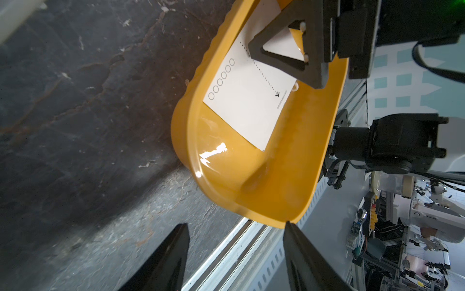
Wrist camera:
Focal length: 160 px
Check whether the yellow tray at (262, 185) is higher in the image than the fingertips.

Yes.

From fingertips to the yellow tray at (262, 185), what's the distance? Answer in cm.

Distance is 11.3 cm.

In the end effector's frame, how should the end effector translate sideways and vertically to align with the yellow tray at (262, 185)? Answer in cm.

Go 3.5 cm right and 4.9 cm down.

